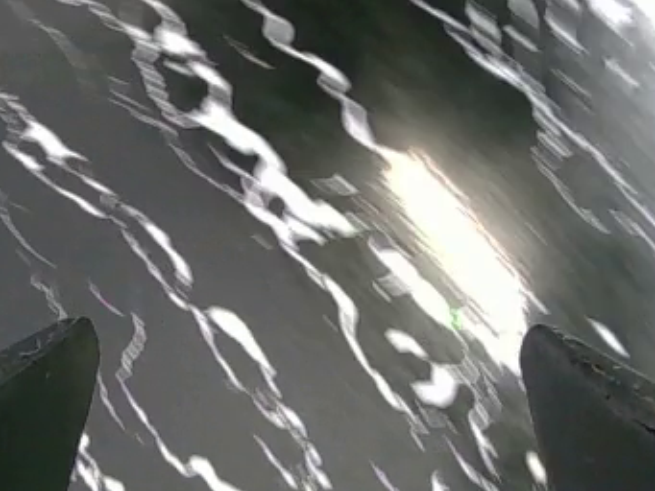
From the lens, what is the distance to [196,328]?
291mm

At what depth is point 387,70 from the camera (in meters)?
0.238

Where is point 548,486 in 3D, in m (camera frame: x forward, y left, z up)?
(0.280, -0.083, -0.090)

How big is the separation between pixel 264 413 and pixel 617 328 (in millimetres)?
137

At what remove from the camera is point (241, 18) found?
24.3cm

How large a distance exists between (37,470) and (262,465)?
194mm

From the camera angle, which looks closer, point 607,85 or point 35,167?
point 607,85

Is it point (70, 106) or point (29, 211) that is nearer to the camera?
point (70, 106)

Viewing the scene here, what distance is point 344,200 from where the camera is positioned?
10.14 inches

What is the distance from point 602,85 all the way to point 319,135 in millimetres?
90

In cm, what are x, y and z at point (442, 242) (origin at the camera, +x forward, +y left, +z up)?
(25.5, -3.9, 0.1)

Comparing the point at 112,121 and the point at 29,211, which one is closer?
the point at 112,121

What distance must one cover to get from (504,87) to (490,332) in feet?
0.280

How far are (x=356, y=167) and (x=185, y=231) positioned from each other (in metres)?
0.070

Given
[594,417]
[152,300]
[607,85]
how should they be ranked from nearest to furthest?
[594,417] < [607,85] < [152,300]

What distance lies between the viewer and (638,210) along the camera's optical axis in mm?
236

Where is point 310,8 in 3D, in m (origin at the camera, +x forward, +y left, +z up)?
(0.237, 0.005, 0.075)

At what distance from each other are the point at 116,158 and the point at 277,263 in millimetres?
70

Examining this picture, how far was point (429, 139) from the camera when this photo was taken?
0.798ft

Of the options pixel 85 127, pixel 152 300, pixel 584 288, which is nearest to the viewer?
pixel 584 288

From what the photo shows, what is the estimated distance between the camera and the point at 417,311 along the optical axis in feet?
0.874

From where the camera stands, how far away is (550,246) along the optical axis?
9.71 inches

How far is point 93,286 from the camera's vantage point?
295 millimetres
